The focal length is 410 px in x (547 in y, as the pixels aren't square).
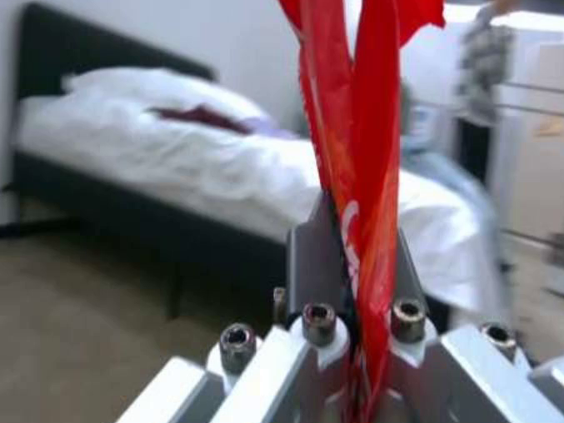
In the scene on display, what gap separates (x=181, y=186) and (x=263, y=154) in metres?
0.315

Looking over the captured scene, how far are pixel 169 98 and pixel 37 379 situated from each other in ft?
3.202

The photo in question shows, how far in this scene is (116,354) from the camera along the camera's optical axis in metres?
1.225

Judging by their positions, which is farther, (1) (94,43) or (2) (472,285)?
(1) (94,43)

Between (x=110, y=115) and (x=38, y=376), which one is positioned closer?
(x=38, y=376)

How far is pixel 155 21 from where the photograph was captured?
2.214 metres

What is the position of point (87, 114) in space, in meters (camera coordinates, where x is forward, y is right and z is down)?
(1.636, -0.761, -0.287)

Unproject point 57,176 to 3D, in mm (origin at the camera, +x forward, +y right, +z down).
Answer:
(1685, -907, -105)

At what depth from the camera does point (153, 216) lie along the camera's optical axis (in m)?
1.491

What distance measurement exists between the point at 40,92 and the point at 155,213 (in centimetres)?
74.5

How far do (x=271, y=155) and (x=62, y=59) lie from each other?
111.7 centimetres

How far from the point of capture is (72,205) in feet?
5.505

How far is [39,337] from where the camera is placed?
4.070 ft

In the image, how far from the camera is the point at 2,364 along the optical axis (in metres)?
1.114

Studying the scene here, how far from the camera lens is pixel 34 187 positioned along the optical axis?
1.764 m

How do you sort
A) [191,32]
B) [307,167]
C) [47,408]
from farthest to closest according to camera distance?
1. [191,32]
2. [307,167]
3. [47,408]

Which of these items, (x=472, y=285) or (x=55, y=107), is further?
(x=55, y=107)

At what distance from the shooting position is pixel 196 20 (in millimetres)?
2438

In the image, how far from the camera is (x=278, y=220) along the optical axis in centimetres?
127.2

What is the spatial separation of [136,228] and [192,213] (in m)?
0.275

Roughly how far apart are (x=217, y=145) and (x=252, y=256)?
303 millimetres

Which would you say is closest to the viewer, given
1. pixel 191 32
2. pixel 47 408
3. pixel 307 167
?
pixel 47 408

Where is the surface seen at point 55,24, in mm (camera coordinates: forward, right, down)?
(1773, -960, -597)
